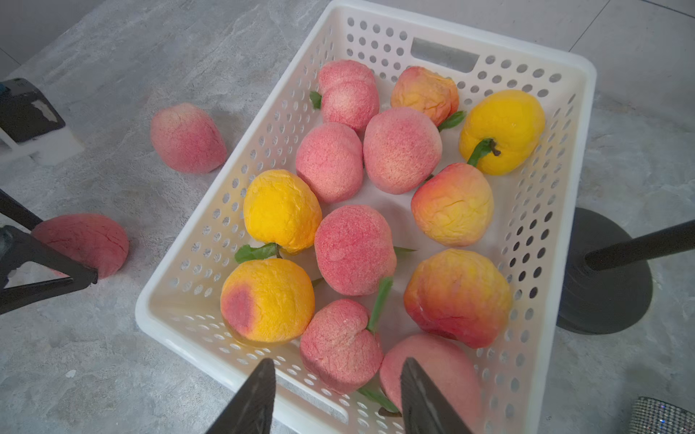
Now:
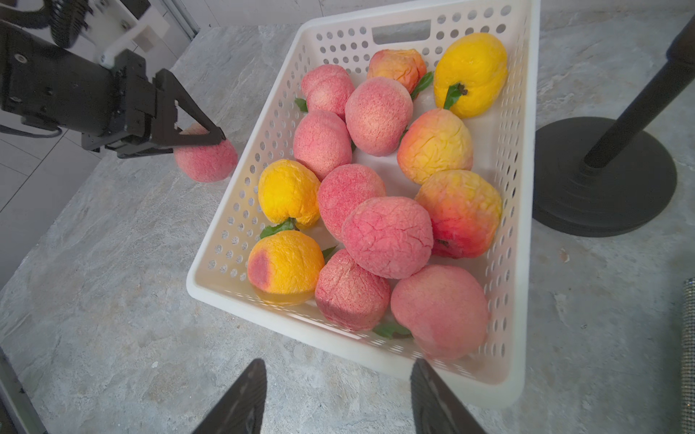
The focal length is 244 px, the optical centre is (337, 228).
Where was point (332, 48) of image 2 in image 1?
[362, 40]
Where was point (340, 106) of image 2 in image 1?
[359, 117]
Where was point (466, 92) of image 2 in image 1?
[498, 153]
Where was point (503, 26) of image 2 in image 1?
[545, 92]
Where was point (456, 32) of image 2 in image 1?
[499, 78]
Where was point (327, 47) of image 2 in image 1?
[355, 37]
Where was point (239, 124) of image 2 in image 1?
[227, 87]
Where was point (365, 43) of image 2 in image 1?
[400, 51]
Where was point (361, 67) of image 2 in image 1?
[387, 74]
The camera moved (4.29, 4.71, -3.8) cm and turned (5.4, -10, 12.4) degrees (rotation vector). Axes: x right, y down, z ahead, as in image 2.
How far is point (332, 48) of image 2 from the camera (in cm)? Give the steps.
Match in image 1: (362, 40)
Lens distortion: small, but non-square pixels can throw off triangulation
Depth ~ 32.5 cm
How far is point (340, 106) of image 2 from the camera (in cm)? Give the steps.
Match in image 1: (359, 117)
Lens distortion: small, but non-square pixels can throw off triangulation
Depth ~ 29.1 cm
